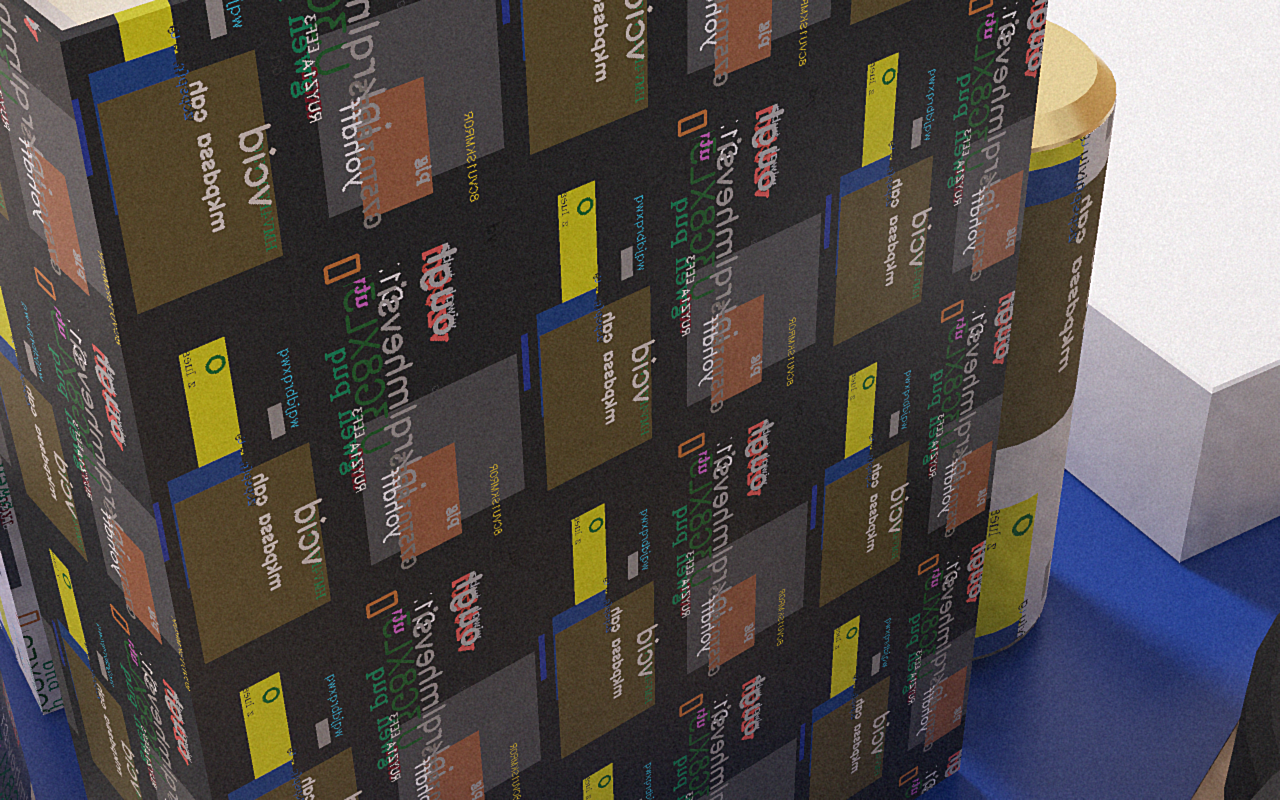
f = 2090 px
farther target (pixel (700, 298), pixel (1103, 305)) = pixel (1103, 305)
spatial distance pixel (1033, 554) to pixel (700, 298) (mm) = 160
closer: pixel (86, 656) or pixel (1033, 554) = pixel (86, 656)
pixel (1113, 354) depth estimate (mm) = 472
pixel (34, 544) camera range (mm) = 312
